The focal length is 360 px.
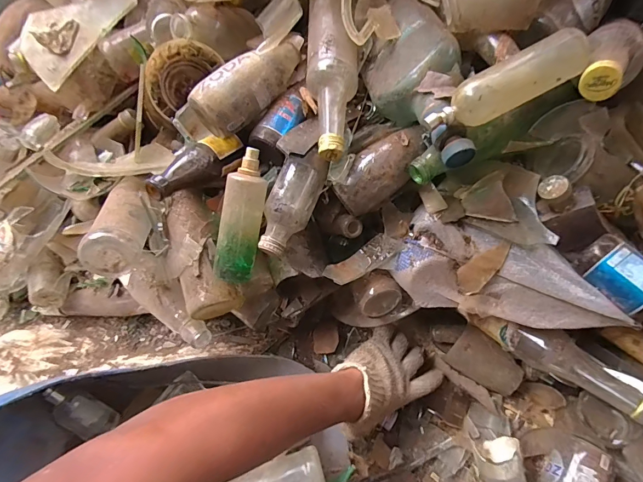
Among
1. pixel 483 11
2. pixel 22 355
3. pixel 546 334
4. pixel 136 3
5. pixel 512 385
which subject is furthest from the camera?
pixel 22 355

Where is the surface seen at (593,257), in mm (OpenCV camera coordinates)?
(281, 17, 356)

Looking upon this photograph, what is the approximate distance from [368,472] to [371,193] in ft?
1.183

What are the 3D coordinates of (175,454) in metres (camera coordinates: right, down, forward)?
(-0.088, 0.129, 0.219)

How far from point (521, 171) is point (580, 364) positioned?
0.248 metres

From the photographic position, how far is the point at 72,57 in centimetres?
51.9

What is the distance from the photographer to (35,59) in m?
0.520

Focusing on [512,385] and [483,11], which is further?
[512,385]

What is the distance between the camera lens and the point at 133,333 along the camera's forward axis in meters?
0.611

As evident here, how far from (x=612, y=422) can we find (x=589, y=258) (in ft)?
0.876

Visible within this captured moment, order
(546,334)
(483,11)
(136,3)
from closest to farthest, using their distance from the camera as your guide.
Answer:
(483,11)
(546,334)
(136,3)

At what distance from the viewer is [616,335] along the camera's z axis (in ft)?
1.455

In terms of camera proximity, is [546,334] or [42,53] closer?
[546,334]

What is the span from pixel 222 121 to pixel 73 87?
0.320 metres

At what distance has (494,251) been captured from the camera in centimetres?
41.4

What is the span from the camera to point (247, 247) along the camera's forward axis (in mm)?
399

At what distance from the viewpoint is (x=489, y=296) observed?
432 mm

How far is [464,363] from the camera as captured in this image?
50.1cm

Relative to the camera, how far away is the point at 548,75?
0.302 meters

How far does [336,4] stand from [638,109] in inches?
13.81

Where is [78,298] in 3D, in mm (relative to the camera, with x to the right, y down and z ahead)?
(-394, 94, 601)

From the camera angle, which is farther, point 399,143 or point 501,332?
point 501,332

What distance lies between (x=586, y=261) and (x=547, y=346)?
13.2 centimetres
